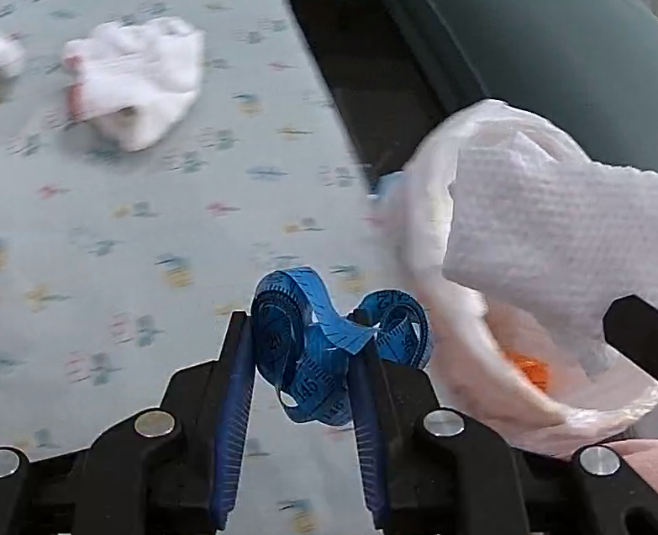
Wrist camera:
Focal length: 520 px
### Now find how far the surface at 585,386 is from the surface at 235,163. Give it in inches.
Just about 13.1 inches.

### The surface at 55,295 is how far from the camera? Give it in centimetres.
About 22.8 centimetres from the camera.

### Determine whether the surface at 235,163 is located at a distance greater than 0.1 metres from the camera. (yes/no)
Yes

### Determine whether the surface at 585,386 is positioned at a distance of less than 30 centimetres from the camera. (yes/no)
No

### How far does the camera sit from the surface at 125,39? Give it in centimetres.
Roughly 29.5 centimetres.

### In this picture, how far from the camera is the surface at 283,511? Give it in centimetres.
The depth is 22.4 centimetres.

